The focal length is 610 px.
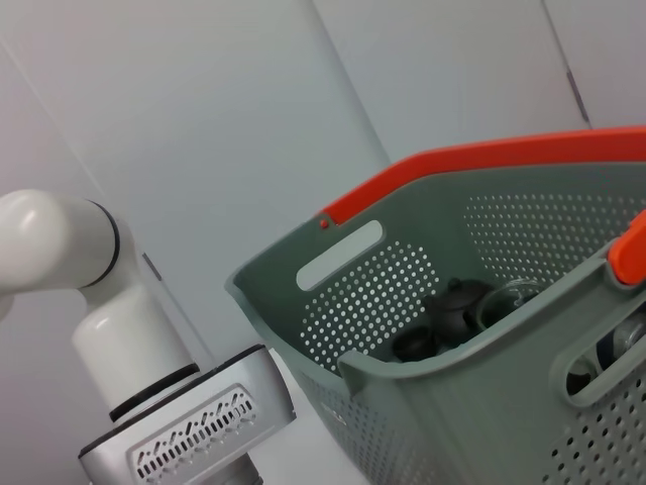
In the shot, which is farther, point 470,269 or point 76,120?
point 76,120

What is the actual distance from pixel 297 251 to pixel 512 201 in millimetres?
204

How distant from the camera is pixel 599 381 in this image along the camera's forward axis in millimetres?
309

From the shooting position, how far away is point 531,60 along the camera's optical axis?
53.5cm

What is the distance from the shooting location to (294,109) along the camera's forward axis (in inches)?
32.99

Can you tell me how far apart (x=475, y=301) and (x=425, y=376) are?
0.314 m

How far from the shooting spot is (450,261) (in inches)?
25.07

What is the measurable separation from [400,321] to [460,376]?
355mm

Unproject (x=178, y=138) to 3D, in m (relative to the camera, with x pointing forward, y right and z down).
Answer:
(0.793, -0.195, -0.137)

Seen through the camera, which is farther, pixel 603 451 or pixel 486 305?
pixel 486 305

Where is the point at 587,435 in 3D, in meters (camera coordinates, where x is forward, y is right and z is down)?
(0.319, 0.134, 0.099)

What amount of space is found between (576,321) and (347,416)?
6.78 inches

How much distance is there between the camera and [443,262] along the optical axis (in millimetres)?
640

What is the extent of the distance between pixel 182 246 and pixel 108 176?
128 millimetres

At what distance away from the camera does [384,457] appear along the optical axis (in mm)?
398

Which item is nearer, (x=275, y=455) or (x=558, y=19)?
(x=558, y=19)

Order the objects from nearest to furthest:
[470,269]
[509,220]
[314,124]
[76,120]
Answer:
[509,220]
[470,269]
[76,120]
[314,124]

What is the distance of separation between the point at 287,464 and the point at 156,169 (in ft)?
1.339

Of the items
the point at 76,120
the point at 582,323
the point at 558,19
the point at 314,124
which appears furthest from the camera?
the point at 314,124

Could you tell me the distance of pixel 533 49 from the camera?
1.729ft

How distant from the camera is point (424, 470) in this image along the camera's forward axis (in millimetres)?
344

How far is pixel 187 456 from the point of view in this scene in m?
0.313

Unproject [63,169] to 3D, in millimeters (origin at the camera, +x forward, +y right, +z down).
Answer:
(753, -324, -93)
